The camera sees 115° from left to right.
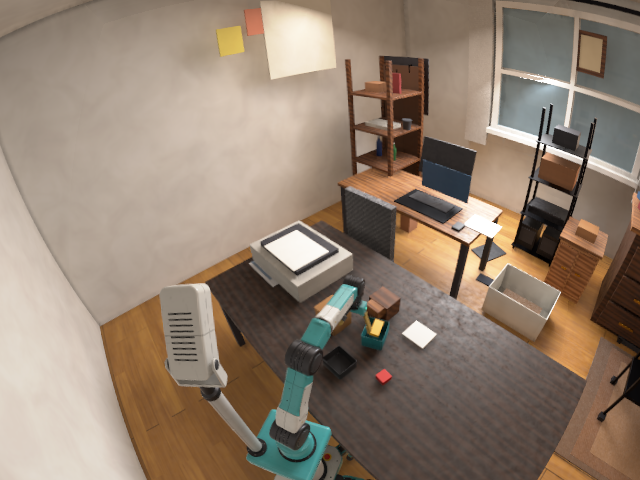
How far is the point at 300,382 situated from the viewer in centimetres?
96.6

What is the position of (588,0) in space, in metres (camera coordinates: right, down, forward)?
(2.642, -2.357, 1.692)

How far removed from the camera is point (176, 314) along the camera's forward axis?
0.73 m

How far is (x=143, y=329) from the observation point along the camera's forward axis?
2798mm

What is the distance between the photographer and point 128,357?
251.2 cm

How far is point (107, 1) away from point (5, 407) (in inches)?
112.30

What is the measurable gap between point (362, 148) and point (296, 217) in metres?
1.35

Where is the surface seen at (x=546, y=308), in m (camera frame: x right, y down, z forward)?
(2.128, 0.643, 2.435)

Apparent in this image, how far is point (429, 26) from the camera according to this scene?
11.545 feet

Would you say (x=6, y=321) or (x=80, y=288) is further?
(x=80, y=288)

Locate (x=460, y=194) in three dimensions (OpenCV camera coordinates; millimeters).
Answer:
(1263, -409, 2668)

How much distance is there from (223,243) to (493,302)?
112.64 inches

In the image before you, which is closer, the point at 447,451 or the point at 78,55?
the point at 447,451

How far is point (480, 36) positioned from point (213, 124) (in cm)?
322.0

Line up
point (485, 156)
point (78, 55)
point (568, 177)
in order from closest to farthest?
1. point (78, 55)
2. point (568, 177)
3. point (485, 156)

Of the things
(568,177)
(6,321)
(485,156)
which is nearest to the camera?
(6,321)

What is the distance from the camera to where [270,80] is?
3029mm

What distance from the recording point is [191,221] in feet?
10.34

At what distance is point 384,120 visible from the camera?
3447mm

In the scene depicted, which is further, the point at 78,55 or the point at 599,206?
the point at 599,206

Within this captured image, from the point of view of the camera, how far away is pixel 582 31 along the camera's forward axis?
1.99 m

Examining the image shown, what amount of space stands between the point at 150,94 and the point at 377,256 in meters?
2.36

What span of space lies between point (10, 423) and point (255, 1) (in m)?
3.62
